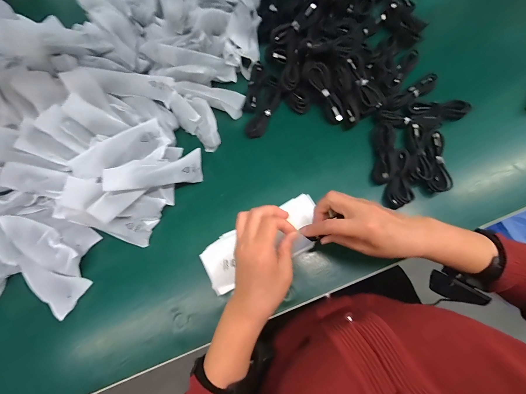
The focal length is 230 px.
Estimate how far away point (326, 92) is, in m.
0.421
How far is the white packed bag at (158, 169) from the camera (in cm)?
37.9
